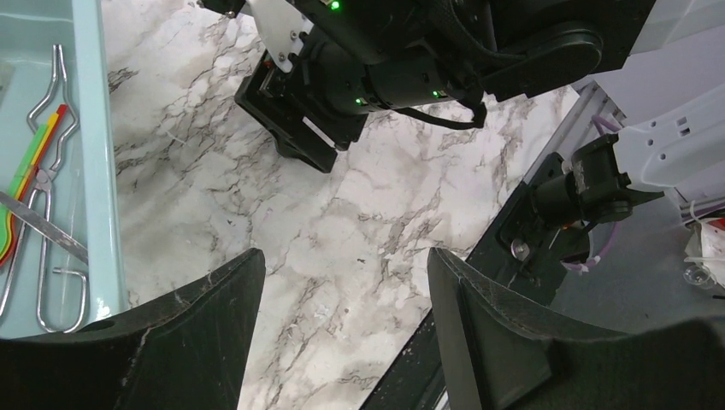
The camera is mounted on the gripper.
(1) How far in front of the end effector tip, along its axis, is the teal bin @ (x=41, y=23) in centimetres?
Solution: I'd say 22.1 cm.
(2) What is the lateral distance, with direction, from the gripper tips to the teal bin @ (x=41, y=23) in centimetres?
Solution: Roughly 24.8 cm to the left for the teal bin @ (x=41, y=23).
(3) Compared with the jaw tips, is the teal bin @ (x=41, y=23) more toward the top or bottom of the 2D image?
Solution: The teal bin @ (x=41, y=23) is closer to the top edge than the jaw tips.
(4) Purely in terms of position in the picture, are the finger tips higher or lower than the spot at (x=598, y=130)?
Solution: The finger tips are lower in the picture.
